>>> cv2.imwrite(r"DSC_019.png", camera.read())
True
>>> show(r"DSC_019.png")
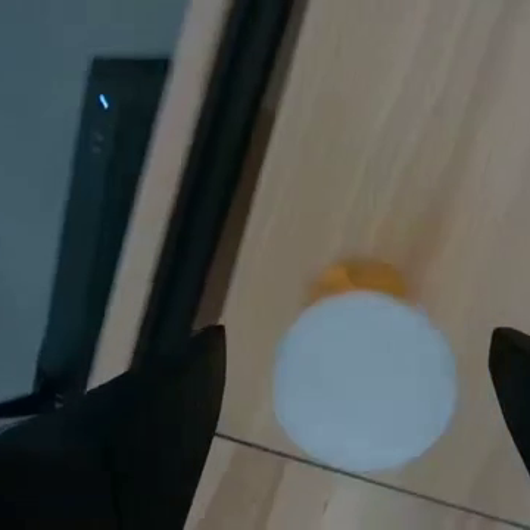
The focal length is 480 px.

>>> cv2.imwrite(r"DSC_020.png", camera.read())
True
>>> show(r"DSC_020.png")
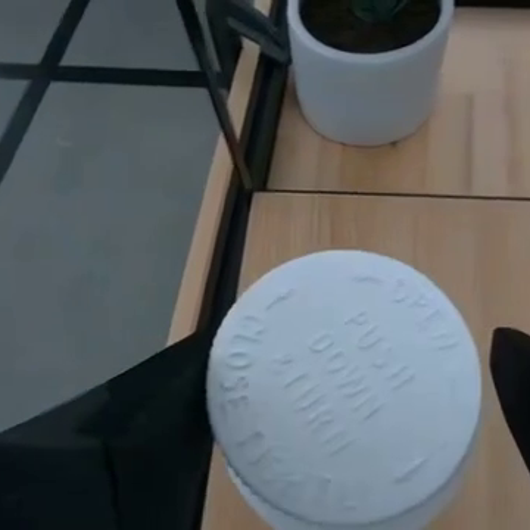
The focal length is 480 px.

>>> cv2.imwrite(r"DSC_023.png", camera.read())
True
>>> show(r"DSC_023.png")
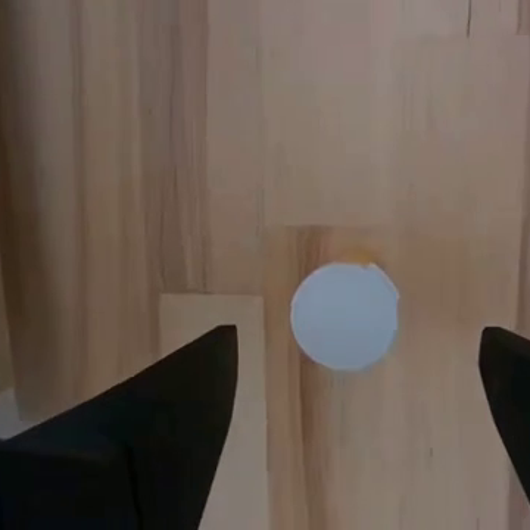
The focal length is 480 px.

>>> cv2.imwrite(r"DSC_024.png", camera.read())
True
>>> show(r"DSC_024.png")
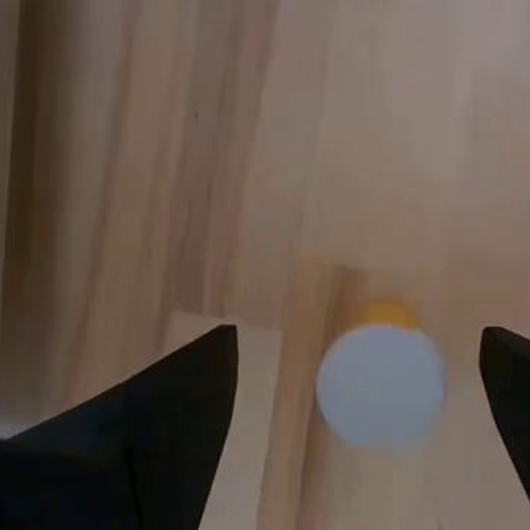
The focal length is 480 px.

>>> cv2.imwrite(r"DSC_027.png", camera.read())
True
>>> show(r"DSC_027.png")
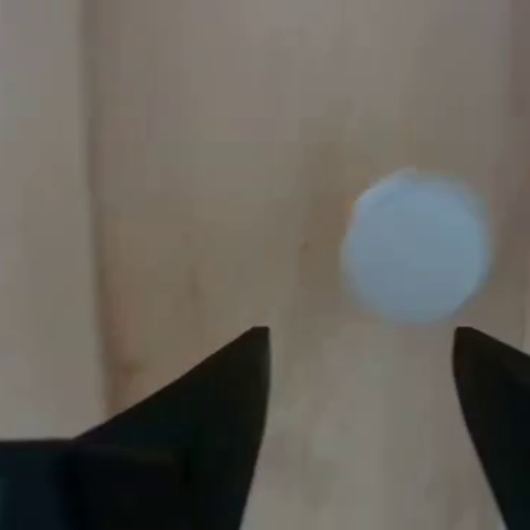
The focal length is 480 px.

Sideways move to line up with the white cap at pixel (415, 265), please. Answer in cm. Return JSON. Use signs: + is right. {"right_cm": 0.9}
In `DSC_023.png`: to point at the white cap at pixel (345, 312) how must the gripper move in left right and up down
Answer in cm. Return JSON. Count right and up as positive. {"right_cm": -0.5, "up_cm": 0.4}
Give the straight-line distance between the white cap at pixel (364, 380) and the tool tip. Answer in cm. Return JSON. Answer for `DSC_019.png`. {"estimate_cm": 1.0}
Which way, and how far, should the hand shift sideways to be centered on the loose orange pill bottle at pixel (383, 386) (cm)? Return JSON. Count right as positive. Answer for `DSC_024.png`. {"right_cm": 0.2}
